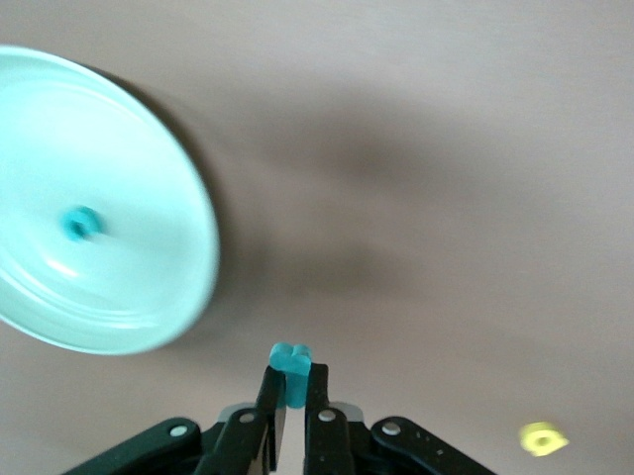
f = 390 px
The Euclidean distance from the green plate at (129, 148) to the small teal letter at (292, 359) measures 16.8 centimetres.
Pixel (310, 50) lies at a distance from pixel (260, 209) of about 9.6 centimetres.
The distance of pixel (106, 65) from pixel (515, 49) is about 22.3 centimetres.
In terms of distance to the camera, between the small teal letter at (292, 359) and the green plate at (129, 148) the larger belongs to the green plate.
